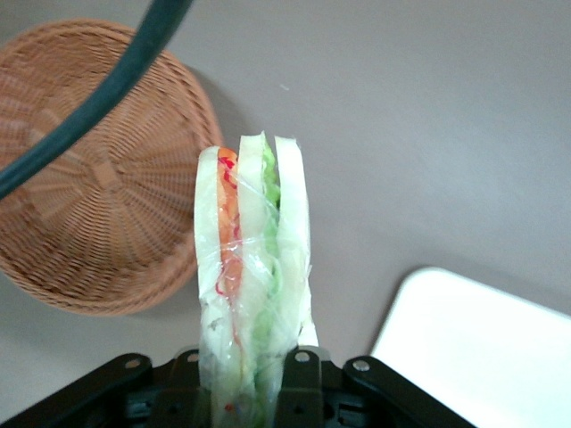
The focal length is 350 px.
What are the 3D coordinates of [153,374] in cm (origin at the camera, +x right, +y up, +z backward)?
(-4.3, -5.0, -11.1)

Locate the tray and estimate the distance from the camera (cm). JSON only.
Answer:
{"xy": [482, 357], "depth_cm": 36.4}

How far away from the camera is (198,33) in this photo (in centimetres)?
36.2

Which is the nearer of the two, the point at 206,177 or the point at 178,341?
the point at 206,177

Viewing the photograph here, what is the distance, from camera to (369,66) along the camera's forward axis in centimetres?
34.5

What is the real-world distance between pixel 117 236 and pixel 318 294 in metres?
0.235

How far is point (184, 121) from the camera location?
0.361m

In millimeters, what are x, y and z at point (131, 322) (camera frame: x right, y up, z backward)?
(-189, -125, -415)

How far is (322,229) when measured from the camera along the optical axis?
37.2cm

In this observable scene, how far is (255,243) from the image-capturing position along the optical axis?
0.129 metres

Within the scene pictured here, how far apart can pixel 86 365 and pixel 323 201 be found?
359mm

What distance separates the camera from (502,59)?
0.329 m

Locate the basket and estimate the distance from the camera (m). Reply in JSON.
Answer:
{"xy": [98, 197], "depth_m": 0.384}

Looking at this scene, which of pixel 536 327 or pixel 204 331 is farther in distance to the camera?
pixel 536 327

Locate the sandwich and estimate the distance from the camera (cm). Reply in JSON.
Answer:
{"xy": [254, 267], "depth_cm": 12.5}

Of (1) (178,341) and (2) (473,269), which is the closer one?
(2) (473,269)

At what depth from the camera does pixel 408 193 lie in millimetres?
356

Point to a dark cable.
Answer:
[88,107]

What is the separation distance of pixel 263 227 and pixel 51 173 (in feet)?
1.206

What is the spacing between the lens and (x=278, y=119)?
1.190 feet

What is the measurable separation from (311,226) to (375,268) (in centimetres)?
8.2
